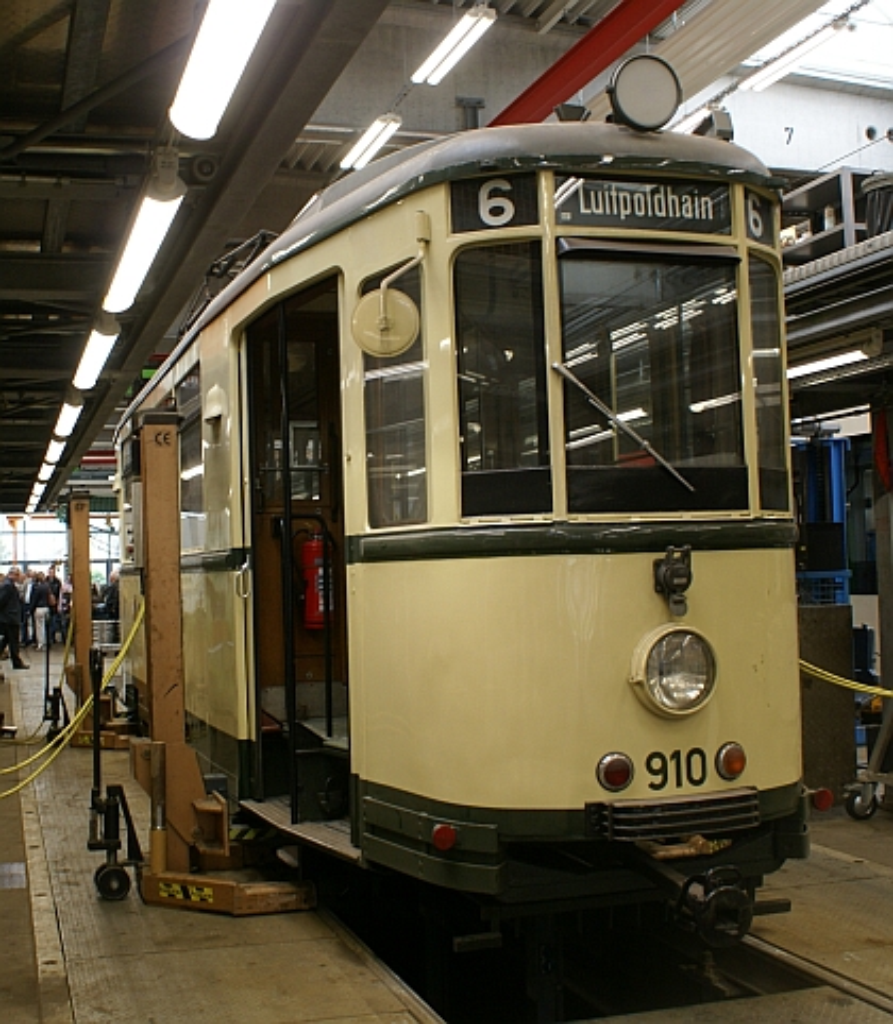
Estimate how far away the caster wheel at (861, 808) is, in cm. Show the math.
Endpoints: (844, 806), (879, 806)
Real size ≈ 21.9 cm
Size in pixels = 879 − 844 = 35 px
Focal length ≈ 1260 px
Distance from the camera = focal length × real size / size in pixels = 1260 × 21.9 / 35 = 788.4 cm
